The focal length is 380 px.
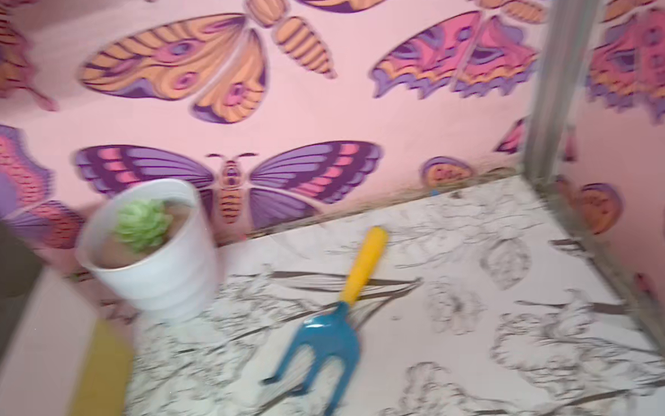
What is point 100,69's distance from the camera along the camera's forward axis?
411 millimetres

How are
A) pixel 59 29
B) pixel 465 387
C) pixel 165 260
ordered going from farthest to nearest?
1. pixel 59 29
2. pixel 165 260
3. pixel 465 387

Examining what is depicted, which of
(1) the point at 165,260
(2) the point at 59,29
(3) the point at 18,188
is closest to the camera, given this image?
(1) the point at 165,260

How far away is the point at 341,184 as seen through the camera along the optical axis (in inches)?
20.76

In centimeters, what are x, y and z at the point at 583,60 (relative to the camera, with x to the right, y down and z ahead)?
(26.3, -14.1, 44.4)

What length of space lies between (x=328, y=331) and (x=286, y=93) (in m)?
0.255

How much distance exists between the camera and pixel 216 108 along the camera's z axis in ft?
1.479

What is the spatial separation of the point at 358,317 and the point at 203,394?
0.571ft

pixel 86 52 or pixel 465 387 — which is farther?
pixel 86 52

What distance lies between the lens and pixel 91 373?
329mm

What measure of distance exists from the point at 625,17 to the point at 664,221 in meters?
0.177

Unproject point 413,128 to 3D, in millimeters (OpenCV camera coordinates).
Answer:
(98, -89, 500)

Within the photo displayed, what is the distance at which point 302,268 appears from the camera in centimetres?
45.6

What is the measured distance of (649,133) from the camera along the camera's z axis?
0.378 m

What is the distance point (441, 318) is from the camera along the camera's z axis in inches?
14.84

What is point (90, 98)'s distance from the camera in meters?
0.426

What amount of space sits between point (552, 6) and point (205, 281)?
459 millimetres

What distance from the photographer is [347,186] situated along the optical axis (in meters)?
0.530

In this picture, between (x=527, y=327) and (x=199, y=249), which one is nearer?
(x=527, y=327)

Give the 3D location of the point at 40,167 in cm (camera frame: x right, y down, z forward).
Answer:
(-36.7, -4.6, 45.8)

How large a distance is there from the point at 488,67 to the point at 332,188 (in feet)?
0.733

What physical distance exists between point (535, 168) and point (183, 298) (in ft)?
1.532

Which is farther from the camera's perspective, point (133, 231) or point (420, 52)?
point (420, 52)
